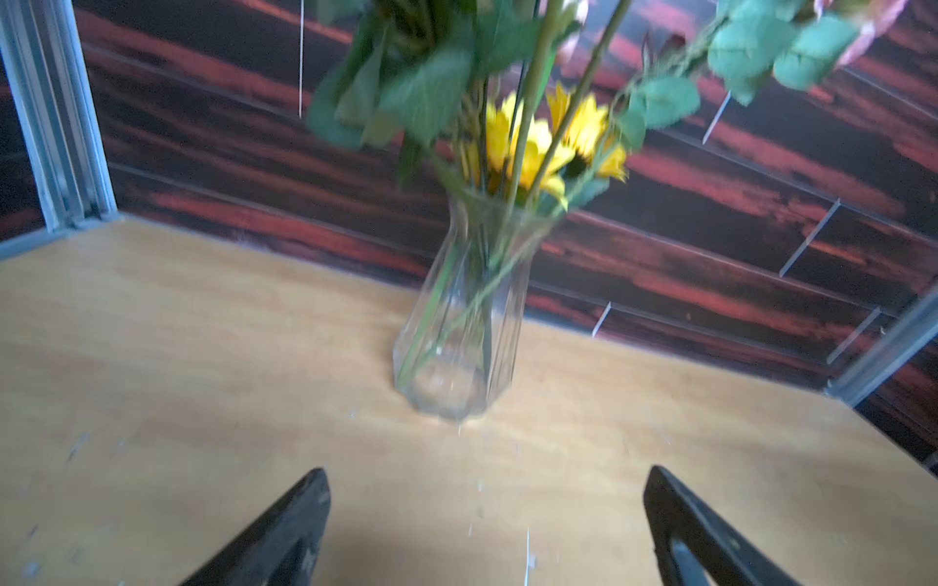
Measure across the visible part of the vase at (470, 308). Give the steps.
Real size ~ 8.6 cm
Endpoints: (420, 292), (520, 324)
Size in pixels = sqrt((520 - 420)**2 + (324 - 292)**2) = 105 px
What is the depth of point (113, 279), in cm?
29.6
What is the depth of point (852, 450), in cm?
44.8
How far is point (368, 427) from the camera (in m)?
0.26
